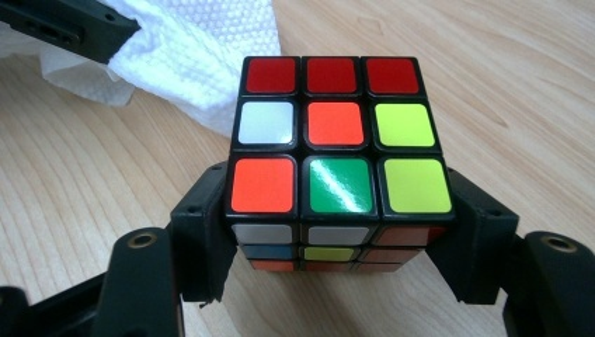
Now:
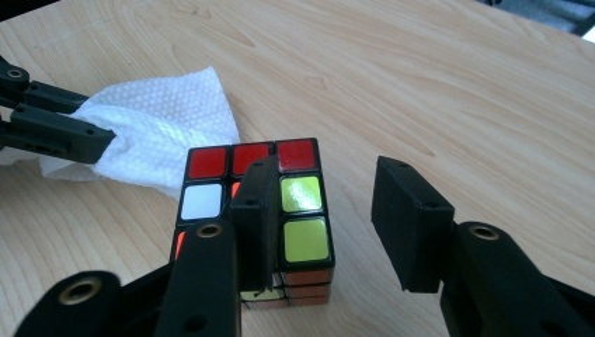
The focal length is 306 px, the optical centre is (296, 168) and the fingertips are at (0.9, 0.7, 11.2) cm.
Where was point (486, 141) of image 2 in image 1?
[568, 116]
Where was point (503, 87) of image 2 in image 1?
[592, 56]
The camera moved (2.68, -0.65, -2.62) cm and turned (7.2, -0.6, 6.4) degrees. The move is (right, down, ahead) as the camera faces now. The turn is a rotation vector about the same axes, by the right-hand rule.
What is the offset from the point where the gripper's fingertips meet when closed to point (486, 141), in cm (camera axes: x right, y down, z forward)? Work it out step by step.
In image 1: (568, 116)
Lens distortion: small
Corrected for the turn = (568, 116) rotated by (-7.2, 0.6, -6.4) degrees = (563, 125)
Disparity in x = 563 - 486 = 77 px
Pixels from centre = 563 - 296 = 267 px
Depth = (focal length × move right - pixels from centre × move ahead) / disparity = (306 × 2.68 - 267 × (-2.62)) / 77 = (820.08 - (-699.54)) / 77 = 1519.62 / 77 = 19.7 cm
Right of the camera = (x - centre x) × depth / focal length = (486 - 296) × 19.7 / 306 = 12.2 cm
Down from the camera = (y - centre y) × depth / focal length = (141 - 168) × 19.7 / 306 = -1.7 cm
Offset = (right, down, depth) - fingertips = (12.2, -1.7, 19.7) - (0.9, 0.7, 11.2) = (11.3, -2.4, 8.5) cm
Between the fingers? no
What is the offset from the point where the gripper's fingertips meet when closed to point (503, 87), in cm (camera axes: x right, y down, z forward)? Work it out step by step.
In image 1: (592, 56)
Lens distortion: small
Corrected for the turn = (592, 56) rotated by (-7.2, 0.6, -6.4) degrees = (573, 66)
Disparity in x = 573 - 503 = 70 px
Pixels from centre = 573 - 296 = 277 px
Depth = (focal length × move right - pixels from centre × move ahead) / disparity = (306 × 2.68 - 277 × (-2.62)) / 70 = (820.08 - (-725.74)) / 70 = 1545.82 / 70 = 22.1 cm
Right of the camera = (x - centre x) × depth / focal length = (503 - 296) × 22.1 / 306 = 15.0 cm
Down from the camera = (y - centre y) × depth / focal length = (87 - 168) × 22.1 / 306 = -5.9 cm
Offset = (right, down, depth) - fingertips = (15.0, -5.9, 22.1) - (0.9, 0.7, 11.2) = (14.1, -6.6, 10.9) cm
Between the fingers? no
